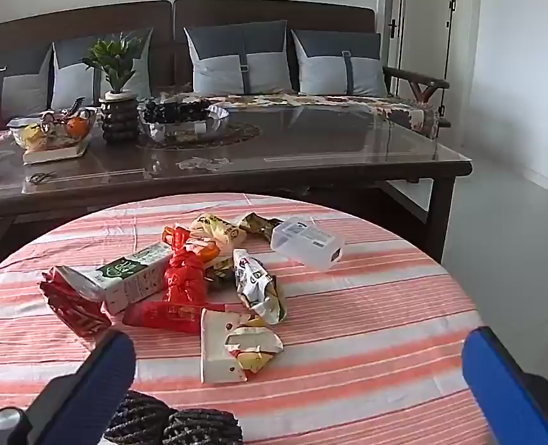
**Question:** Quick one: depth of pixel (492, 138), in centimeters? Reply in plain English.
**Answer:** Looking through the camera, pixel (492, 138) is about 266.2 cm away.

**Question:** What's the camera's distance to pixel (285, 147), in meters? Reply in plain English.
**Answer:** The depth of pixel (285, 147) is 0.948 m.

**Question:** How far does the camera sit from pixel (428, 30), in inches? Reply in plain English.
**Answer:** The distance from the camera to pixel (428, 30) is 118.6 in.

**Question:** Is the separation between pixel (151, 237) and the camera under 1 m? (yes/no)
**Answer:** yes

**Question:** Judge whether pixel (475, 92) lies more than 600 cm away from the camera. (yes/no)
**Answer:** no

